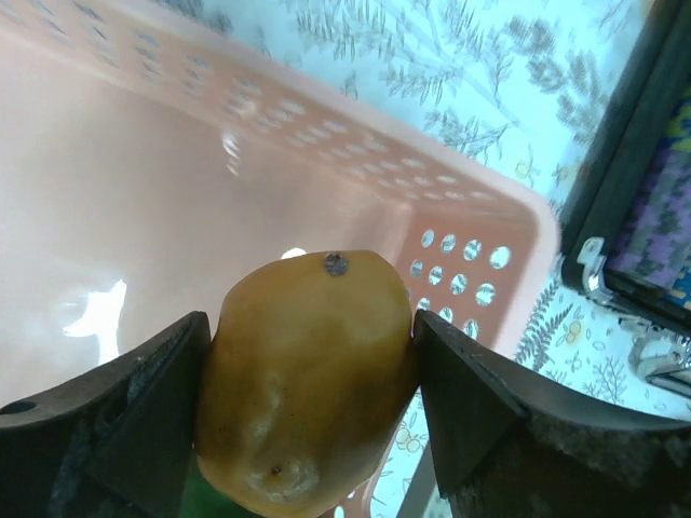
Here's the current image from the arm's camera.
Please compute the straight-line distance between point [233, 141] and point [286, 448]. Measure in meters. That's roughly 0.139 m.
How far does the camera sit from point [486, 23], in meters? That's 0.236 m.
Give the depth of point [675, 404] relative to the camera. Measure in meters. The camera is 0.337 m from point [675, 404].
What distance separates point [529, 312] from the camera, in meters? 0.169 m, roughly.
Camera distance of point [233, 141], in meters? Maybe 0.202 m.
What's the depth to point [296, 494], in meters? Somewhere near 0.109 m.
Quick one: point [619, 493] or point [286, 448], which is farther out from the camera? I think point [286, 448].
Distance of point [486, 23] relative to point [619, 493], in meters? The distance is about 0.234 m.
